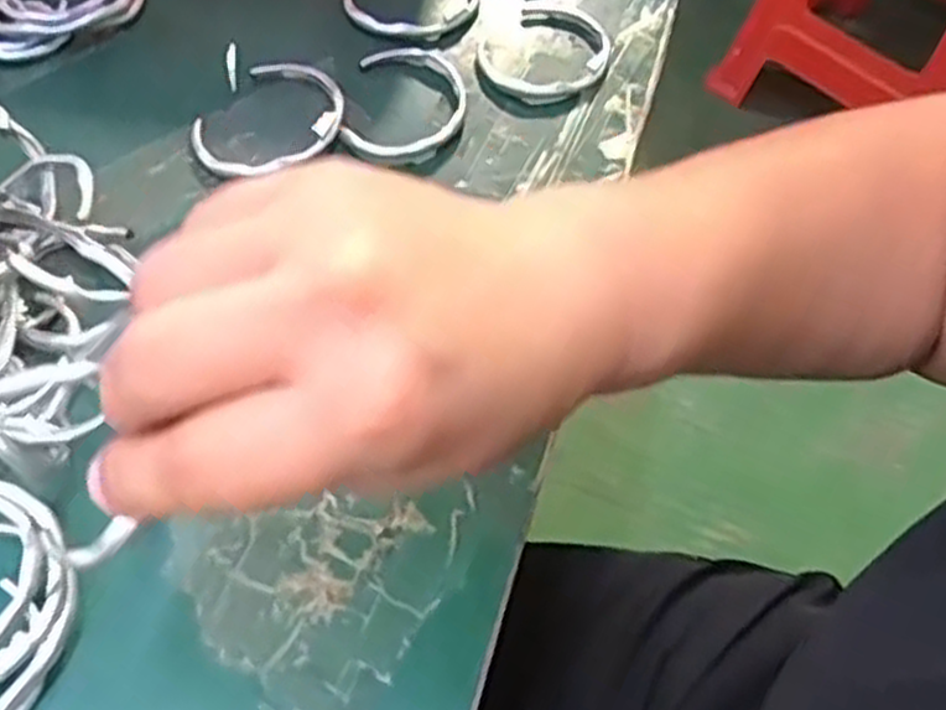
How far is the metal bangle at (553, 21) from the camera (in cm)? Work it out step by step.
Edges: (475, 55), (610, 55)
Actual size ~ 6.3 cm
Apparent size = 610 - 475 = 135 px
Focal length ~ 950 px
Depth = focal length * actual size / apparent size = 950 * 6.3 / 135 = 44.3 cm
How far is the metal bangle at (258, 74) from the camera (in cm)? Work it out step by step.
Edges: (190, 145), (343, 94)
Actual size ~ 6.8 cm
Apparent size = sqrt((343 - 190)**2 + (145 - 94)**2) = 161 px
Depth = focal length * actual size / apparent size = 950 * 6.8 / 161 = 40.1 cm
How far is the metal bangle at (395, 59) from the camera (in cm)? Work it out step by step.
Edges: (341, 127), (463, 127)
Actual size ~ 5.3 cm
Apparent size = 463 - 341 = 122 px
Depth = focal length * actual size / apparent size = 950 * 5.3 / 122 = 41.3 cm
